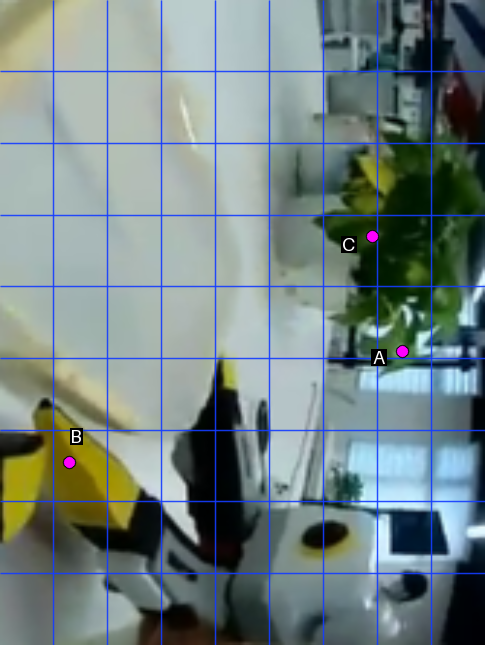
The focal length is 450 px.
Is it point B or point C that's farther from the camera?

Point C.

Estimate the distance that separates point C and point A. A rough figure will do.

About 0.19m.

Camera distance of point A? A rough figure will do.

About 0.65m.

